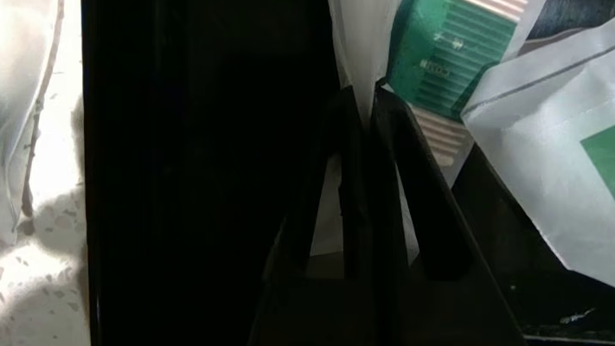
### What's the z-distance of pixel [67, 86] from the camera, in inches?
6.3 in

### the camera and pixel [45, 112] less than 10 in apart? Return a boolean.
True

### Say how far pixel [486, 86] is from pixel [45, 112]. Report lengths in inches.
4.8 in

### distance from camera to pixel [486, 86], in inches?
5.4 in

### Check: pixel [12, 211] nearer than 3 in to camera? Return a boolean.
False

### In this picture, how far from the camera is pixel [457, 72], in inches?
5.5 in

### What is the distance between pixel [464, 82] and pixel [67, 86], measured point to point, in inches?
4.3 in

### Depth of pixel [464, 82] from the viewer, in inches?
5.5 in

